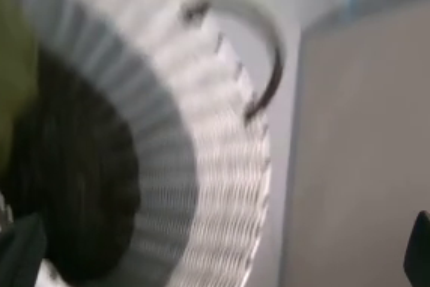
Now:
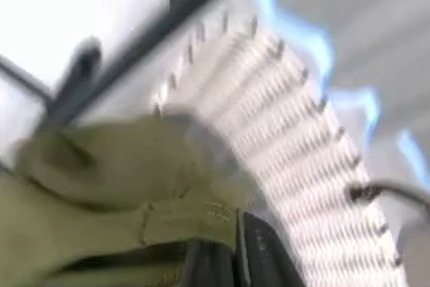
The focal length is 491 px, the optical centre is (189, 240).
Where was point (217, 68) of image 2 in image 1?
out of view
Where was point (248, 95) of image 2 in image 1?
out of view
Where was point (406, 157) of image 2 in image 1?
out of view
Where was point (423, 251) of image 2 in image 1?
[324, 49]
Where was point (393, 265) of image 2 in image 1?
[237, 74]
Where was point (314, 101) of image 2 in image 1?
out of view
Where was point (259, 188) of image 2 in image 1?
[114, 28]
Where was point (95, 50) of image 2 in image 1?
out of view
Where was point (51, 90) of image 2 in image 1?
out of view
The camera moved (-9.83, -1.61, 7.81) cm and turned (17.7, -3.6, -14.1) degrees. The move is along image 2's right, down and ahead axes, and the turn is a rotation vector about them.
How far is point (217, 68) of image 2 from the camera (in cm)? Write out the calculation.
Match in image 1: out of view, so can't triangulate
Estimated depth: about 51.4 cm
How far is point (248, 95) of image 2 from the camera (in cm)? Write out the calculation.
Match in image 1: out of view, so can't triangulate
Estimated depth: about 53.7 cm
